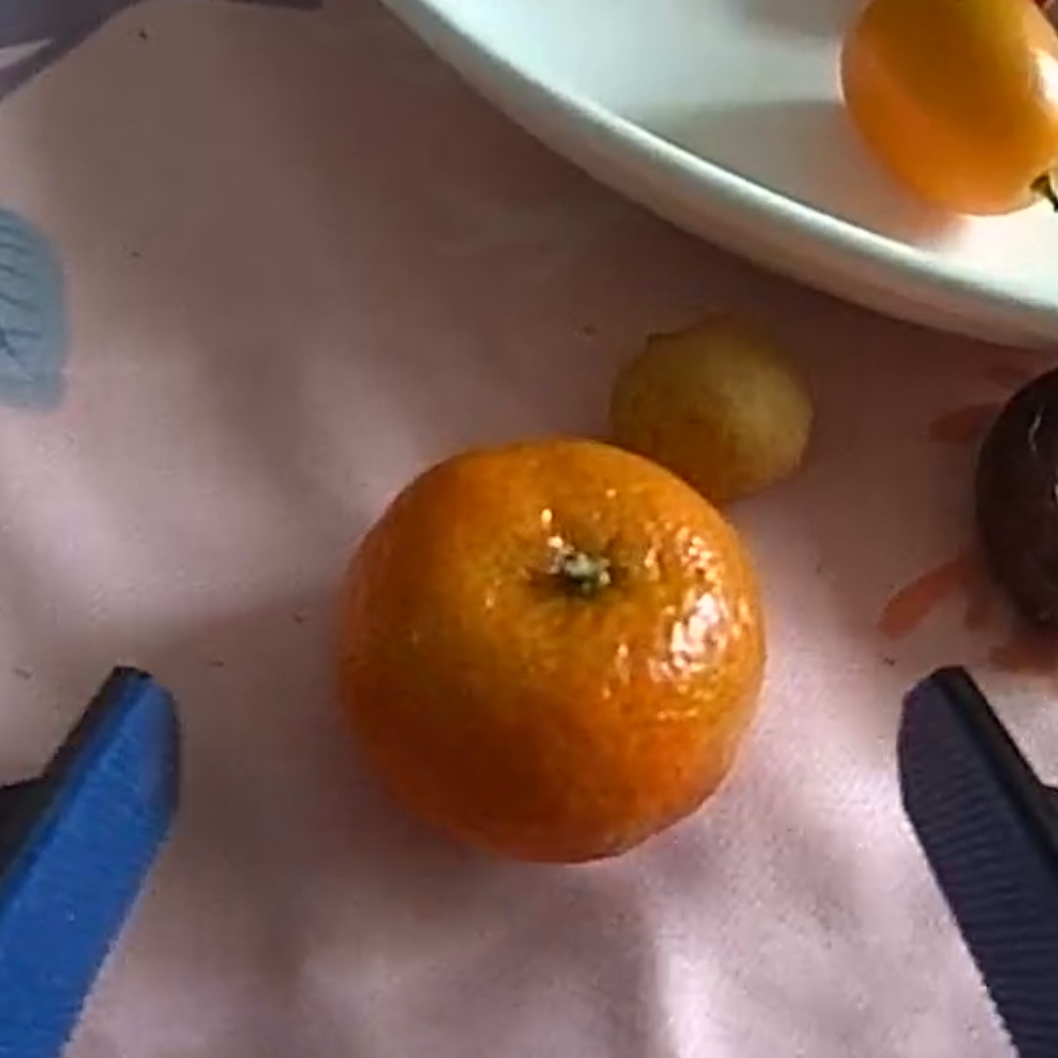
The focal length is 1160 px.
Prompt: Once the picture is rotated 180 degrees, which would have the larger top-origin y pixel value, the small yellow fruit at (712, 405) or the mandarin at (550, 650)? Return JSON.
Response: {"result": "the small yellow fruit"}

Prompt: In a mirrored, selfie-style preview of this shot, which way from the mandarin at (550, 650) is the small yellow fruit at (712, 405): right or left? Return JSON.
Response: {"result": "left"}

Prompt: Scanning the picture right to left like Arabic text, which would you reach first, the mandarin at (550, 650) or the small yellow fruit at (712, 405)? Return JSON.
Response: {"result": "the small yellow fruit"}

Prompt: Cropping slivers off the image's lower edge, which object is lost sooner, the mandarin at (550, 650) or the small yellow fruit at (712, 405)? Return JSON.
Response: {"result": "the mandarin"}

